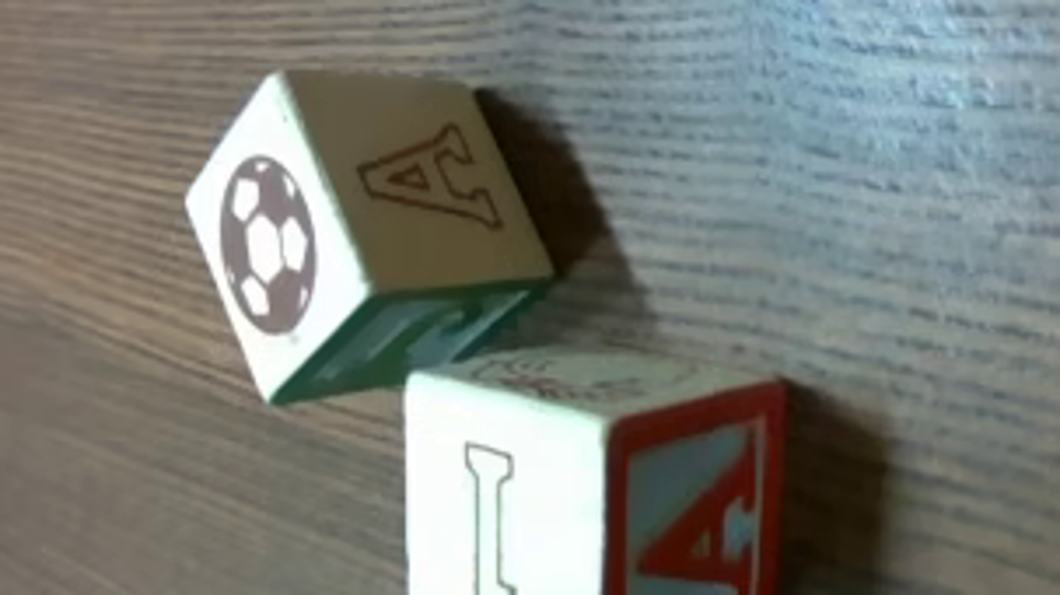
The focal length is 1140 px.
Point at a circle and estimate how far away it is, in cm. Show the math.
Position in the image: (267, 239)
Endpoints: (269, 159), (269, 334)
Size in the image = 334 - 159 = 175 px
True size ~ 2.1 cm
Distance = focal length * true size / size in the image = 1140 * 2.1 / 175 = 13.7 cm
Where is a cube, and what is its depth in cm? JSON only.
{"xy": [592, 456], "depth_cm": 10.6}
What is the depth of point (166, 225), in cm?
21.2
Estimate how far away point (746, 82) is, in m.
0.13
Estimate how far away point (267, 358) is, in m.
0.14
